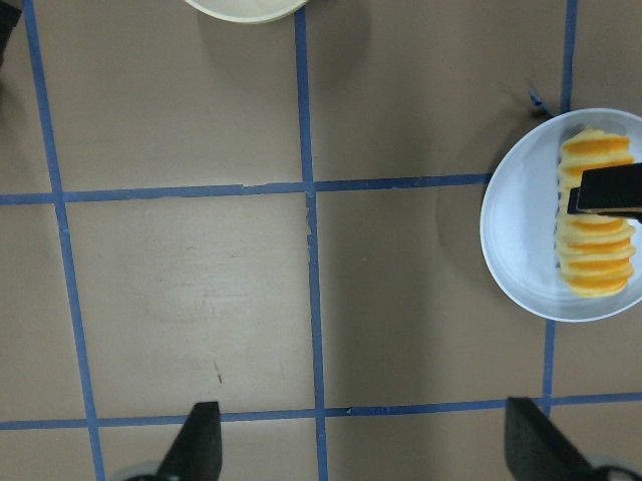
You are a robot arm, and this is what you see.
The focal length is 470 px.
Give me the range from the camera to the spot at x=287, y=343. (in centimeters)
47.9 cm.
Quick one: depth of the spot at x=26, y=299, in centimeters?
46.5 cm.
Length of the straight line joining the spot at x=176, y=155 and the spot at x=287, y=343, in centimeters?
21.6 cm.
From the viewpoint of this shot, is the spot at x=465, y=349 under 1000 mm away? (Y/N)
Y.
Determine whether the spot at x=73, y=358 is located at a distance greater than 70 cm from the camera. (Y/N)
N.
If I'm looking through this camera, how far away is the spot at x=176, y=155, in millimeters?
440 mm.
